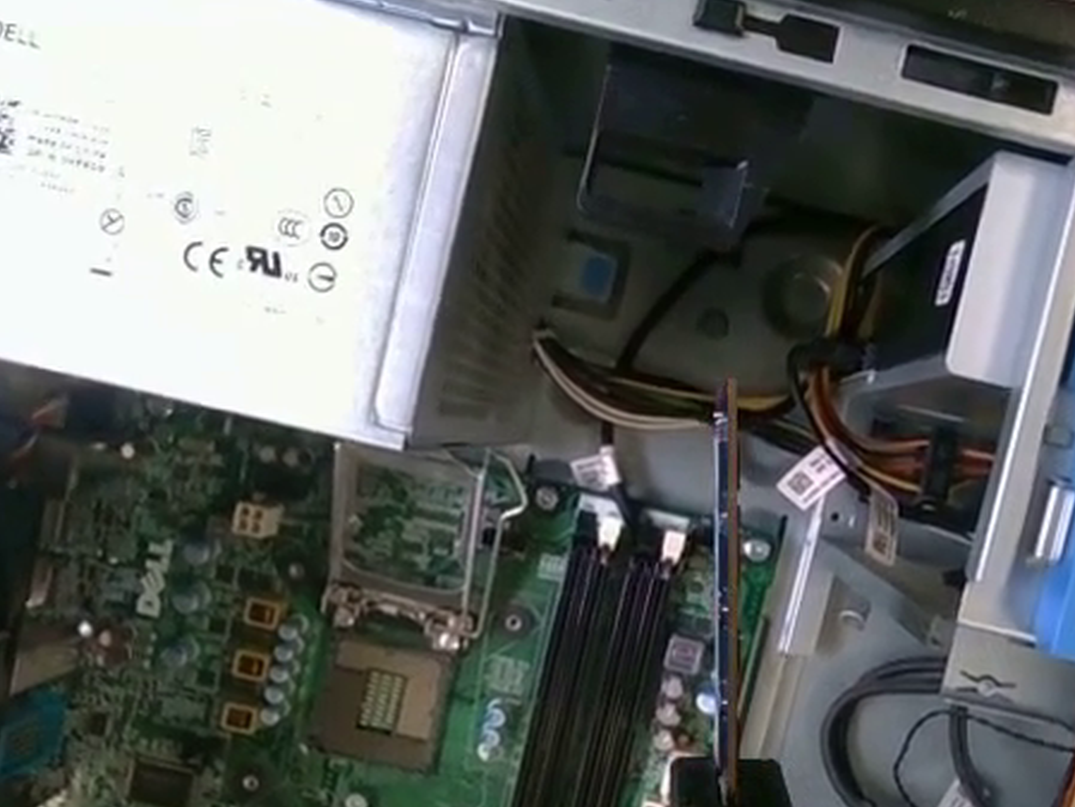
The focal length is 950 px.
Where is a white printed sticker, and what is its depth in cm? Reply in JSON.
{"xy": [812, 475], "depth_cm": 29.1}
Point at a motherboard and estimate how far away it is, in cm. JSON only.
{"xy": [312, 666], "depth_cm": 31.8}
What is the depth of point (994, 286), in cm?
17.0
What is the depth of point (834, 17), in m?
0.16
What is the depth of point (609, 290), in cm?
32.1
